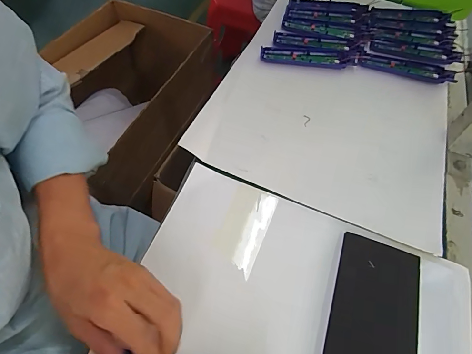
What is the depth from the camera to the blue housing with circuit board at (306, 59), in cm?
58.9
